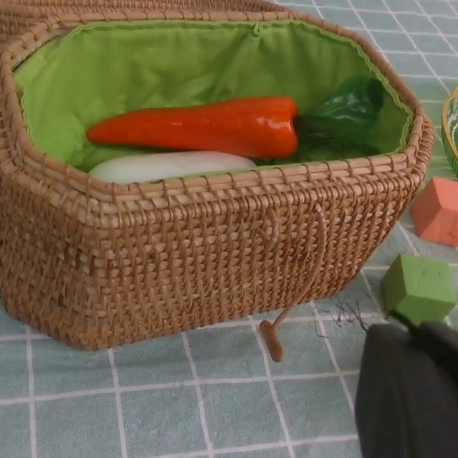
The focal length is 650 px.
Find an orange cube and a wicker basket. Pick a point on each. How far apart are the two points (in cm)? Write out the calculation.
Orange cube: pixel (449, 216), depth ≈ 48.2 cm
Wicker basket: pixel (133, 263), depth ≈ 33.3 cm
Difference in the image plane ≈ 22.9 cm
Depth difference = 48.2 − 33.3 = 14.9 cm
Total distance = √(difference in the image plane² + depth difference²) = √(22.9² + 14.9²) = 27.3 cm
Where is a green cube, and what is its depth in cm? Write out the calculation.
Location: (417, 283)
Edges: (381, 283), (456, 297)
Span in pixels = √((456 − 381)² + (297 − 283)²) = 76 px
True span ≈ 4.9 cm
Distance = focal length × true span ÷ span in pixels = 650 × 4.9 ÷ 76 = 41.9 cm
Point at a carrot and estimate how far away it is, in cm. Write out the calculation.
Location: (245, 125)
Edges: (92, 127), (295, 127)
Span in pixels = 295 − 92 = 203 px
True span ≈ 13.7 cm
Distance = focal length × true span ÷ span in pixels = 650 × 13.7 ÷ 203 = 43.9 cm
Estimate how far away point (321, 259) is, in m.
0.390
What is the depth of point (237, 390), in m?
0.394
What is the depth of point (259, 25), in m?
0.436
